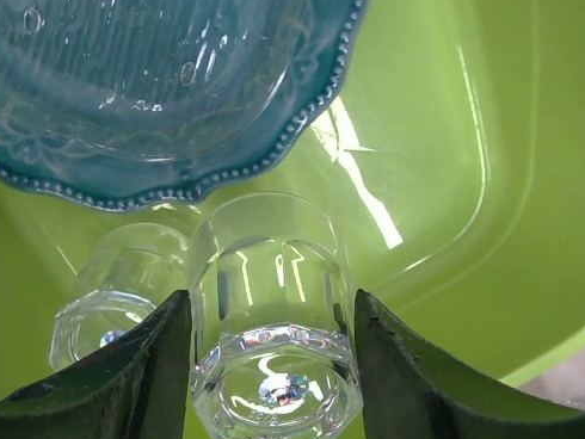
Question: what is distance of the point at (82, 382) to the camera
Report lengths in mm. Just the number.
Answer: 79

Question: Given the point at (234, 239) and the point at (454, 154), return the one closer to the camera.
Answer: point at (234, 239)

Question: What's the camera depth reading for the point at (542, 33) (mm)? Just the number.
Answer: 191

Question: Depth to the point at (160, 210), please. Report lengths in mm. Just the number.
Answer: 229

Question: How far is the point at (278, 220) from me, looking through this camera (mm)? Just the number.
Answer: 166

